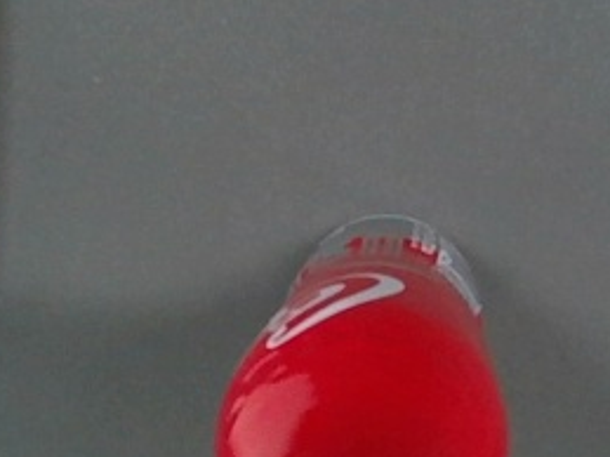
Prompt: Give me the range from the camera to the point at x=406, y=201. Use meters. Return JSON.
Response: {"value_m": 0.261}

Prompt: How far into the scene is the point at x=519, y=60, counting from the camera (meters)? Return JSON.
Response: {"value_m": 0.252}

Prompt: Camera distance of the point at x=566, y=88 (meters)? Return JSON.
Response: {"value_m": 0.251}

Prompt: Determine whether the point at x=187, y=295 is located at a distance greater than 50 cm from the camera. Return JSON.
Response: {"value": false}

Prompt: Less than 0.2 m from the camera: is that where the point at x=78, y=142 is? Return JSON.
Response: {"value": false}

